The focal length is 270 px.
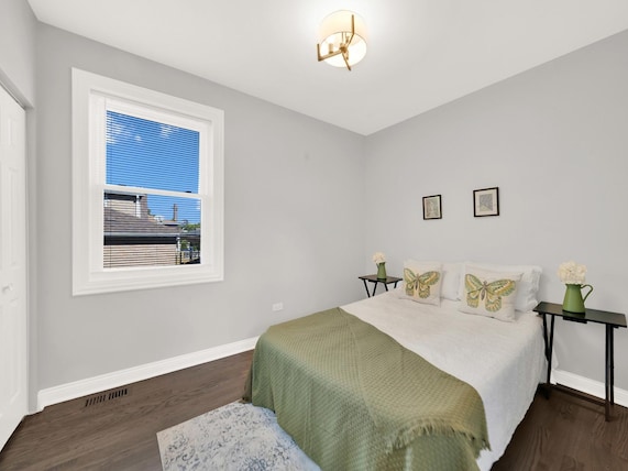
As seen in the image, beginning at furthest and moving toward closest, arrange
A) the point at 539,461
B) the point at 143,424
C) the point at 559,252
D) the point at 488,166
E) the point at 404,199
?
the point at 404,199, the point at 488,166, the point at 559,252, the point at 143,424, the point at 539,461

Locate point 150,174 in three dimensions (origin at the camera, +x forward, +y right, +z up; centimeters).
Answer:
(259, -152, 57)

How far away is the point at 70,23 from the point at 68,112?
2.08 feet

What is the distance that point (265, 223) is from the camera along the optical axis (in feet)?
10.3

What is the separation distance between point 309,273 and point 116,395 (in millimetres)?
2162

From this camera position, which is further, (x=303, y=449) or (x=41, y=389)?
(x=41, y=389)

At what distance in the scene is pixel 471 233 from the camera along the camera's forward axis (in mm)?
2877

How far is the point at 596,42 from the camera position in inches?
82.0

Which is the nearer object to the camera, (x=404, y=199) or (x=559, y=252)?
(x=559, y=252)

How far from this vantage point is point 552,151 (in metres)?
2.30

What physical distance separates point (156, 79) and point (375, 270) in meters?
3.39

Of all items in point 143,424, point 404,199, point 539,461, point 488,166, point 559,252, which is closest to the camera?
point 539,461

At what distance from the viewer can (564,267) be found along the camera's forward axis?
1973 millimetres

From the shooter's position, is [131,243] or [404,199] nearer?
[131,243]

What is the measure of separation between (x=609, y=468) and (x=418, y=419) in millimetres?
1343

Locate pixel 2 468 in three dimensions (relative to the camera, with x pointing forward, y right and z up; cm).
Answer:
(154, -169, -127)

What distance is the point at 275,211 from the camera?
10.6ft

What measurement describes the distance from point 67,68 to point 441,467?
134 inches

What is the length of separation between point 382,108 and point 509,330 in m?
2.65

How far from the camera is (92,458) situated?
62.7 inches

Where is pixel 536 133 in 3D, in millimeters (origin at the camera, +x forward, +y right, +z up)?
(2398, 2025, 924)

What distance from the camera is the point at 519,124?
2.50 metres

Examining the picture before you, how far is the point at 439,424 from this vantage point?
3.48 ft
